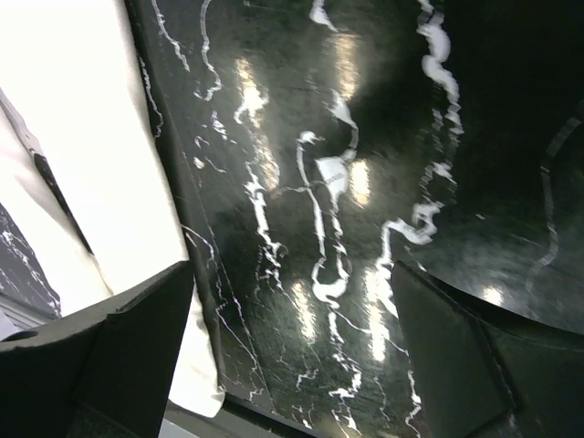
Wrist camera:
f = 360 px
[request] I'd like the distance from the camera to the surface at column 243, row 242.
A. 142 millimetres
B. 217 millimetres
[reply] B.
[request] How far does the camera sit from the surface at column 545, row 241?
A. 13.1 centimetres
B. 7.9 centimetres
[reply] A.
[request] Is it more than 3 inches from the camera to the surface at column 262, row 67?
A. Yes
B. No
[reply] A.
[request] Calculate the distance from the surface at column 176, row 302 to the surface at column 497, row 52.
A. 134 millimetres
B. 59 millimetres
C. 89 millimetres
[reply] A.
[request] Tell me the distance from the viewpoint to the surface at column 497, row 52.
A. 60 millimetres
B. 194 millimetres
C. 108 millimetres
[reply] C.
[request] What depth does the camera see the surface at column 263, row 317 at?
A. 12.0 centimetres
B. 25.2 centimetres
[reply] B.
